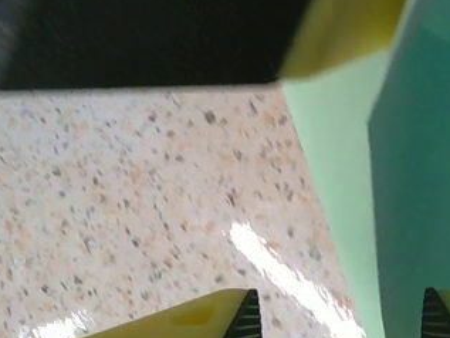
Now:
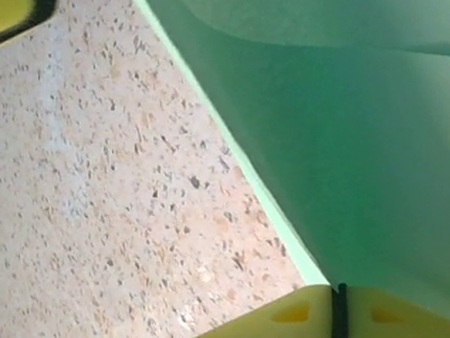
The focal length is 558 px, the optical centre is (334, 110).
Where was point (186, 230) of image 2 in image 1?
[178, 158]
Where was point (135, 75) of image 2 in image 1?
hidden
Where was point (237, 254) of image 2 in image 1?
[234, 191]
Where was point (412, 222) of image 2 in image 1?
[436, 193]
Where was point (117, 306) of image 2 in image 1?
[45, 217]
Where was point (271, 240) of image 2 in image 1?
[280, 185]
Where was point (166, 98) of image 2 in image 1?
hidden
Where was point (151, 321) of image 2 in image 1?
[89, 239]
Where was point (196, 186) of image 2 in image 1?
[209, 121]
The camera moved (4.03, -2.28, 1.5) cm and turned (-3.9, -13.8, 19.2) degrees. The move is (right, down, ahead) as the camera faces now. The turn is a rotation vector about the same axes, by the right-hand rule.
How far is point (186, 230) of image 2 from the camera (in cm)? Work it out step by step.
Same point in image 1: (178, 158)
Lens distortion: small
With the camera's turn undone = (178, 158) rotated by (3.9, 13.8, -19.2) degrees = (331, 144)
Parallax in x = 331 - 186 = 145 px
Pixels from centre = 331 - 334 = -3 px
Depth = (focal length * move right - pixels from centre * move ahead) / parallax = (558 * 4.03 - (-3) * 1.5) / 145 = (2248.74 - (-4.5)) / 145 = 2253.24 / 145 = 15.5 cm
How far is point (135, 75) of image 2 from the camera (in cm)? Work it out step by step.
Same point in image 1: hidden, so can't triangulate
Depth ~ 16.0 cm
